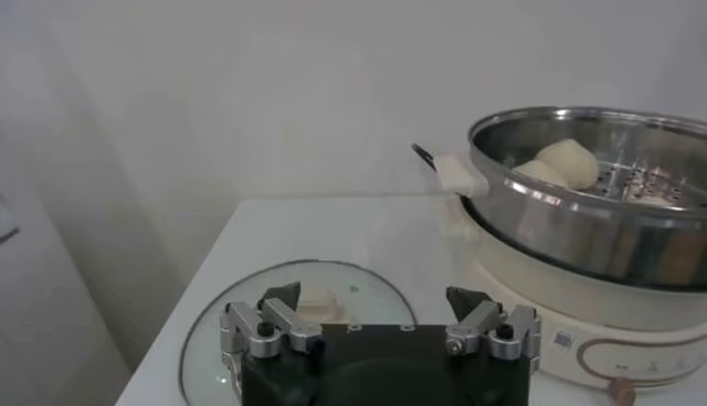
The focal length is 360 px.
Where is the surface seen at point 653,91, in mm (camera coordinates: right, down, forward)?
(532, -203, 641)

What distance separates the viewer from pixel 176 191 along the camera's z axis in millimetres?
751

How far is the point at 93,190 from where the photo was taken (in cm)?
75.0

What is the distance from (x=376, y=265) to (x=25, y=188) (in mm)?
576

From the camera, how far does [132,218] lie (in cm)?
78.4

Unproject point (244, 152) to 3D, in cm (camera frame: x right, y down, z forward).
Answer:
(-21.7, -10.1, 71.2)

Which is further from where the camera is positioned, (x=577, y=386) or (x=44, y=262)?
(x=44, y=262)

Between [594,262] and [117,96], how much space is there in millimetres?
771

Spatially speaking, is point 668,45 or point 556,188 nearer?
point 556,188

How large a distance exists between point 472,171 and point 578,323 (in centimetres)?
18.3

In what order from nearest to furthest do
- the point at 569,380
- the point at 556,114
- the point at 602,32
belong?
the point at 569,380
the point at 556,114
the point at 602,32

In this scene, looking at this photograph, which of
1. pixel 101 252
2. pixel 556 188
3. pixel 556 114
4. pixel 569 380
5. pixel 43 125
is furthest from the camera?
pixel 101 252

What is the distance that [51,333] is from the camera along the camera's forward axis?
2.010 ft

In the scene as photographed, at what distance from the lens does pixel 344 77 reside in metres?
0.643

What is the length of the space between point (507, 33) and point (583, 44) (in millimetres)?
132

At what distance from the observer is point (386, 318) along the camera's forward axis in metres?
0.476

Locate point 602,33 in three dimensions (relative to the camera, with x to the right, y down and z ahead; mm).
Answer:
(409, -283, 595)

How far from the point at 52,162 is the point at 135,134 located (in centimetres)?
19.3

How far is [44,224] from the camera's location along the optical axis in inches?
23.92

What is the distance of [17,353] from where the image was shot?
558 mm

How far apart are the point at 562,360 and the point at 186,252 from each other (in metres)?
0.754

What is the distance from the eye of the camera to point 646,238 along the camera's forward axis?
0.288 meters

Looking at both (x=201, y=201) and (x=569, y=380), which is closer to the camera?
(x=569, y=380)
